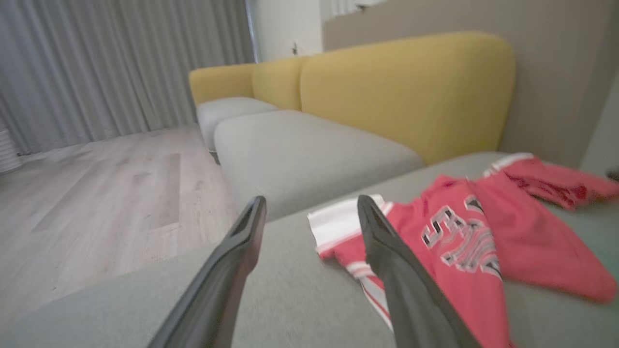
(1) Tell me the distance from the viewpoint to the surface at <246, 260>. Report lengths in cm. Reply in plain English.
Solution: Approximately 7.8 centimeters.
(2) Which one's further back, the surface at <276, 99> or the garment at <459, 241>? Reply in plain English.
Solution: That would be the surface at <276, 99>.
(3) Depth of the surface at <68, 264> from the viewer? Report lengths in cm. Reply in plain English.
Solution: About 88.3 centimeters.
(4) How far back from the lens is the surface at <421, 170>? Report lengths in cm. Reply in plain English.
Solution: About 57.4 centimeters.
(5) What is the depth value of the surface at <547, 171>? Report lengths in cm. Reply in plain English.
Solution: 41.6 centimeters.
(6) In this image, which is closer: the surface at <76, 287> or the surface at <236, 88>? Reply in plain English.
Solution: Closer: the surface at <76, 287>
